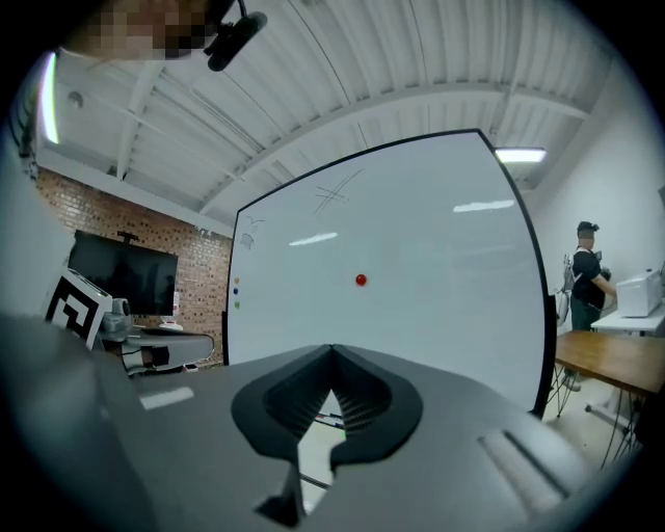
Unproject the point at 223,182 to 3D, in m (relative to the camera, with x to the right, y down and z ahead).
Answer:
(-1.619, -1.215, 1.880)

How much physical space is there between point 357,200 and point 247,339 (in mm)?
695

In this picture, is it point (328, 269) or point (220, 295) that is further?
point (220, 295)

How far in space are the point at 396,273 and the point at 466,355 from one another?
27.2 centimetres

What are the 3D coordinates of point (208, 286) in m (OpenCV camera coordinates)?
(-2.024, 0.346, 2.129)

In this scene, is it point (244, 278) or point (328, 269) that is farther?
point (244, 278)

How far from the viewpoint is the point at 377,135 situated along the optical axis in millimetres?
1607

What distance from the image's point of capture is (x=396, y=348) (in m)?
0.353

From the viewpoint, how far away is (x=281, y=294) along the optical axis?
546 mm

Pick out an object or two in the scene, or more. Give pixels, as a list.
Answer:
- person (588, 270)

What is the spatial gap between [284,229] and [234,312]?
458 millimetres

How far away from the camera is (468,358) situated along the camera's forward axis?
272mm

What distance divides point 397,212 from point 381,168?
0.187 metres

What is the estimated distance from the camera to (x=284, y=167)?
1934 mm

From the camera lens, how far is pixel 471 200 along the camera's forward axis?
1.112 ft

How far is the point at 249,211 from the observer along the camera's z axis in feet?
2.502

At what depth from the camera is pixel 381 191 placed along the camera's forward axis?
46.3 cm

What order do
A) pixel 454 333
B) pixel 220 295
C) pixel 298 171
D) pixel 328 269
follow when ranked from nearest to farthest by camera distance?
pixel 454 333 → pixel 328 269 → pixel 298 171 → pixel 220 295
